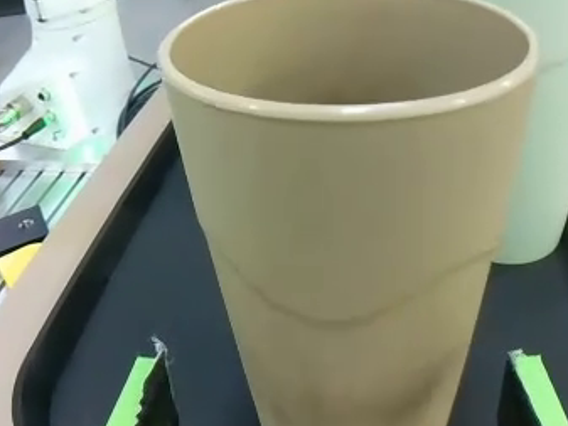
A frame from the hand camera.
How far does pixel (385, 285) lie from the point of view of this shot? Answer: 0.122 m
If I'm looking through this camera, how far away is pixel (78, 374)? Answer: 0.258 m
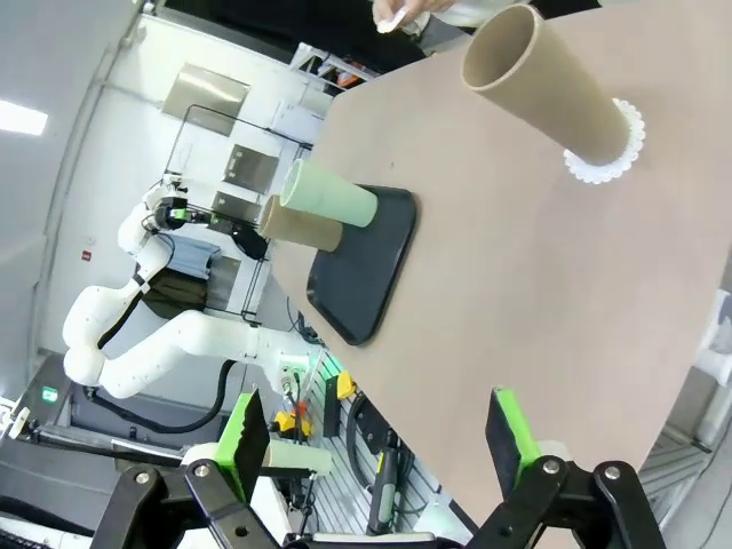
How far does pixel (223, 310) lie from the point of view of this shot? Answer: 4.531 m
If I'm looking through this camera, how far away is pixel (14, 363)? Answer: 2.858 m
